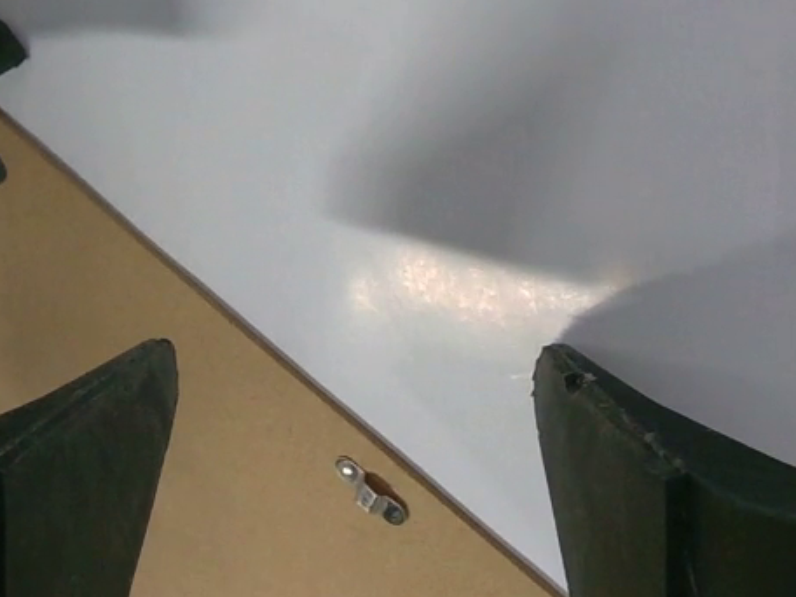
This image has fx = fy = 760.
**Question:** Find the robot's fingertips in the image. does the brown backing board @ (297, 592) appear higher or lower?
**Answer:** lower

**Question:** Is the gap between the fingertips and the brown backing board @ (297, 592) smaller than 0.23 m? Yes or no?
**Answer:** yes

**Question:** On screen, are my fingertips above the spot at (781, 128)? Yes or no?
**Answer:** no

